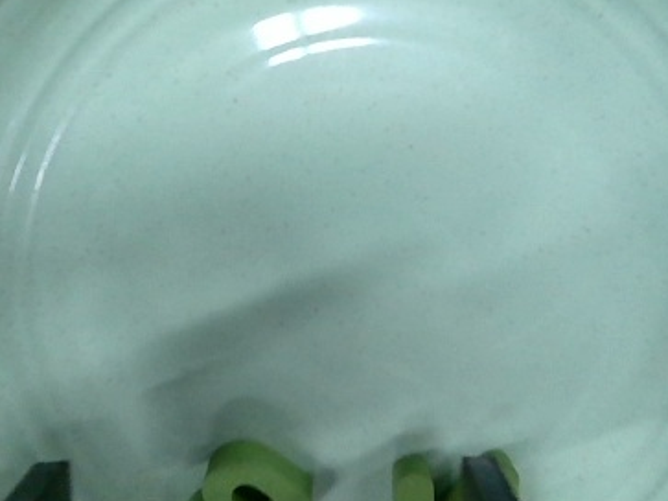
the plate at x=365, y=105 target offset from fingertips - right: 2.2 cm, up: 8.4 cm, back: 0.1 cm
